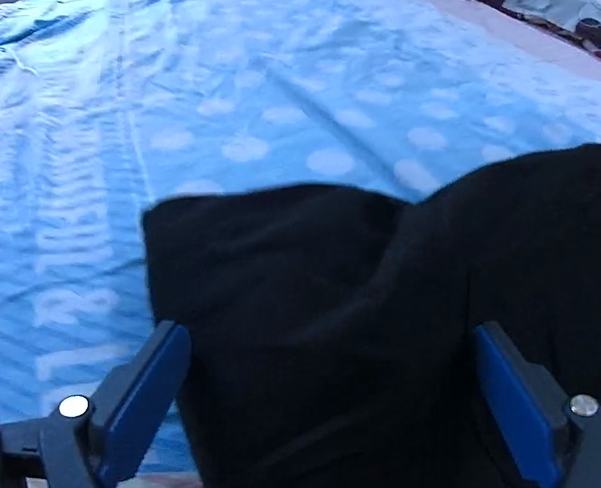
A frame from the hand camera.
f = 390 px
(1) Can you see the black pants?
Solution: Yes
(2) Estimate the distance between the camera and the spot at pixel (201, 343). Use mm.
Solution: 127
